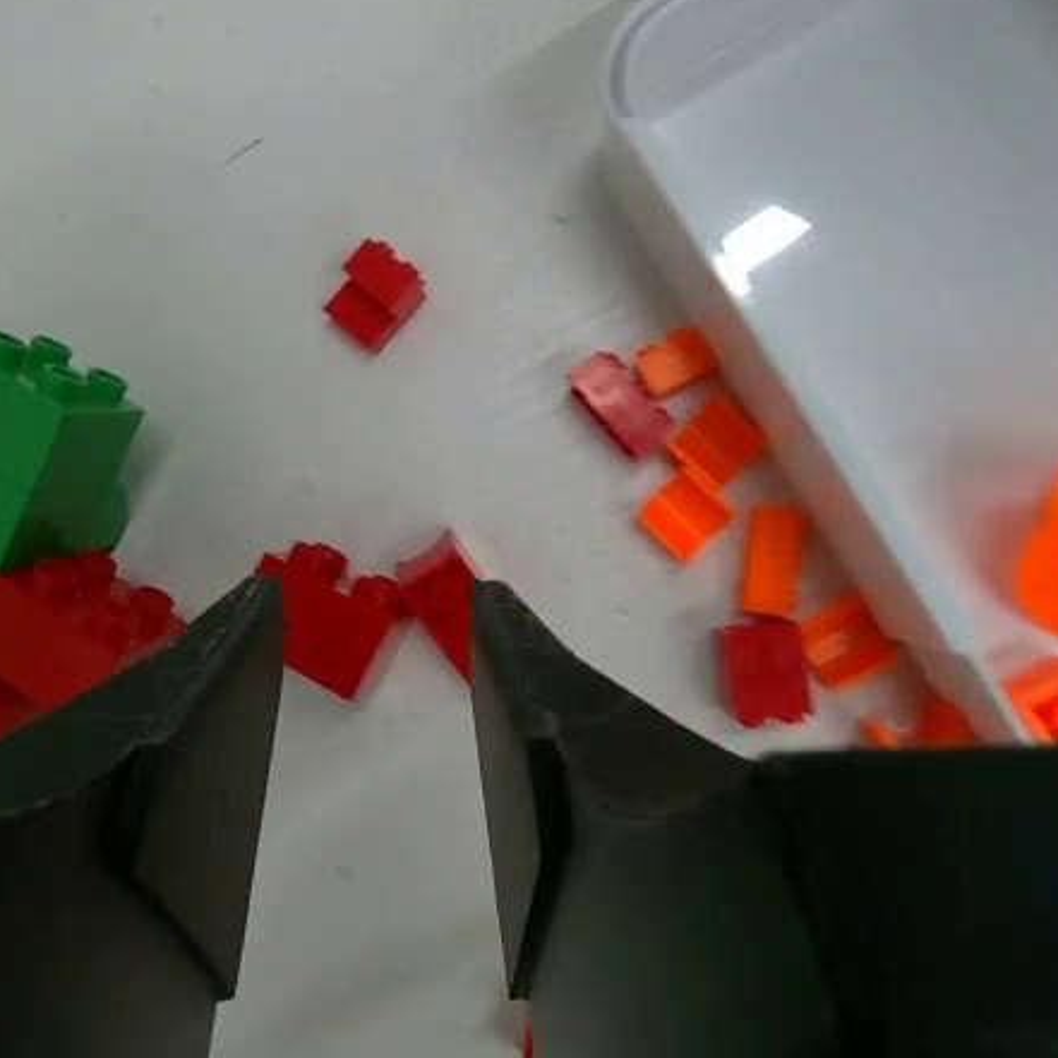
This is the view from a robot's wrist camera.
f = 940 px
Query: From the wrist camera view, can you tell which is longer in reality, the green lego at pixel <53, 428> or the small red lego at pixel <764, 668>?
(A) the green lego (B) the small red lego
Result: (A) the green lego
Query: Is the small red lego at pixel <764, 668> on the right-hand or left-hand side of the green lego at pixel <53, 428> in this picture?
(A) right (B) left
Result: (A) right
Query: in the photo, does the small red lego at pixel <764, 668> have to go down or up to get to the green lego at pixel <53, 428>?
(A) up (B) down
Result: (A) up
